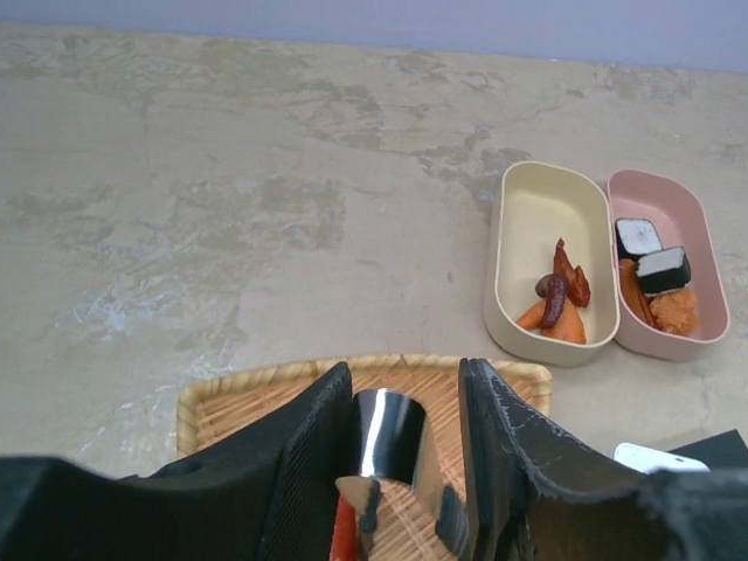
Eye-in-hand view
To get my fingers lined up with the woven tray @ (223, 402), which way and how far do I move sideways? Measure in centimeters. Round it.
Should be 12 centimeters to the left.
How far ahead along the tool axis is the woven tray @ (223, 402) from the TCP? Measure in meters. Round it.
0.07 meters in the pointing direction.
